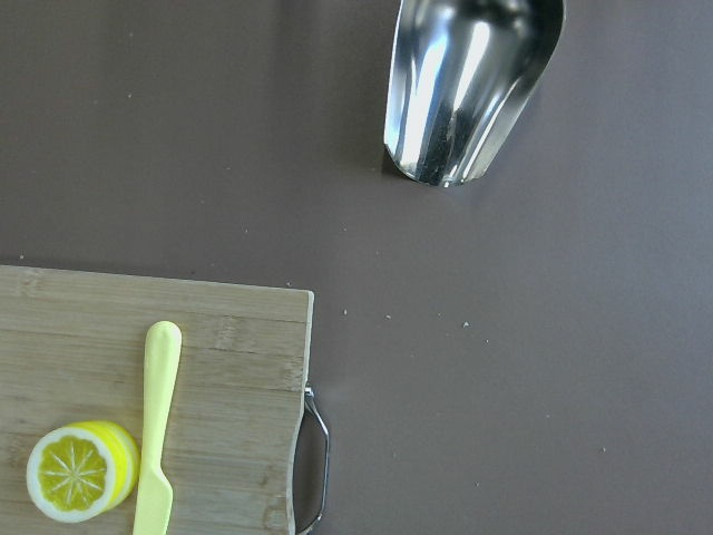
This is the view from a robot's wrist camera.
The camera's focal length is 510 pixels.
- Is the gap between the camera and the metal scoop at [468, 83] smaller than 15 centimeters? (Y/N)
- N
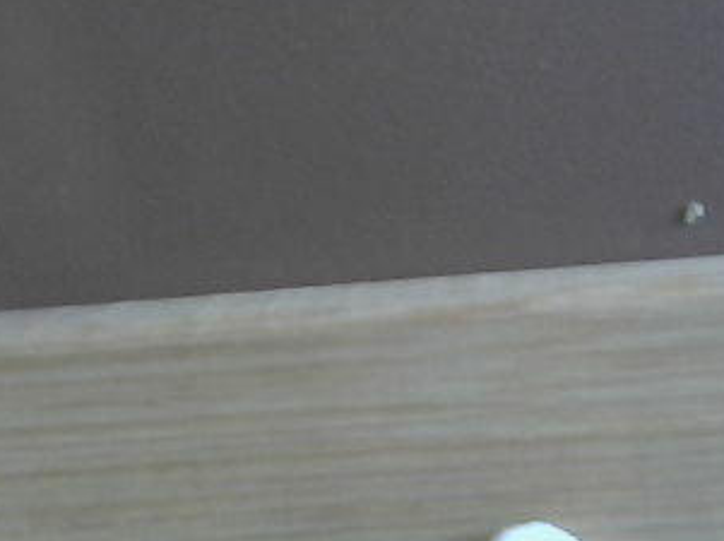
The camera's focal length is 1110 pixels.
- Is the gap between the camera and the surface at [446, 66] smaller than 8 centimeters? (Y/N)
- N
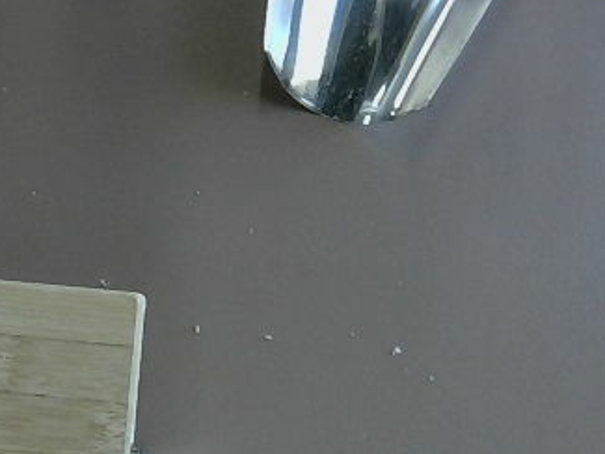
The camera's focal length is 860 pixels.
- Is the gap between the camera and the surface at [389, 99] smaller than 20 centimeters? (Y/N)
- N
